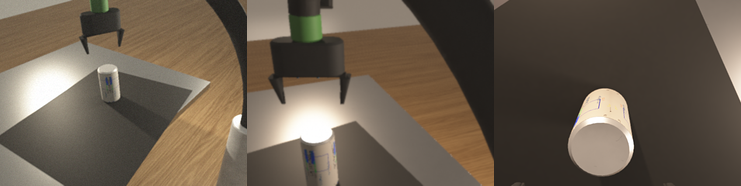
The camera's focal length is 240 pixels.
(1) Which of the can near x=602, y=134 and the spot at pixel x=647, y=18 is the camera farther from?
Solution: spot at pixel x=647, y=18
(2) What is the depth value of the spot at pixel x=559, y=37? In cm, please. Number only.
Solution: 33.0
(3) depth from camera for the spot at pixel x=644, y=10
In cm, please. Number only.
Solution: 32.2
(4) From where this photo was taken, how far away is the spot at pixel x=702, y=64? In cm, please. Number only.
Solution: 34.2
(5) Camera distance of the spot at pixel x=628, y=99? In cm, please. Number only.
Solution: 35.3
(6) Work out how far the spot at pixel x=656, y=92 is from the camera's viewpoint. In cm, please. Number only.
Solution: 35.1
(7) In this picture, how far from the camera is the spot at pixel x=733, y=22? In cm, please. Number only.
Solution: 32.9
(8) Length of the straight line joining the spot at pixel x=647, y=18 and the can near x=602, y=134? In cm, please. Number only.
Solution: 17.4
